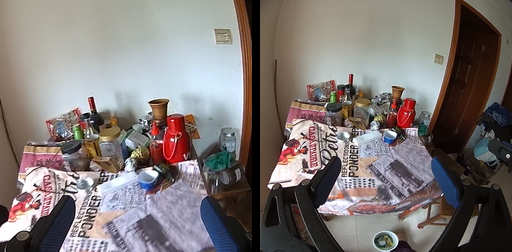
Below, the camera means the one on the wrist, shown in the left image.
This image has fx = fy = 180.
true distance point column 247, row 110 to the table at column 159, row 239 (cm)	86
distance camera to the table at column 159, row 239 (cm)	40
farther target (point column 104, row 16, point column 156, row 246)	point column 104, row 16
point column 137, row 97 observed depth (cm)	96
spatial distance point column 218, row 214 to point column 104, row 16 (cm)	96
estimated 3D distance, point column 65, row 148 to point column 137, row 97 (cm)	46
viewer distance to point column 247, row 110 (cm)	87
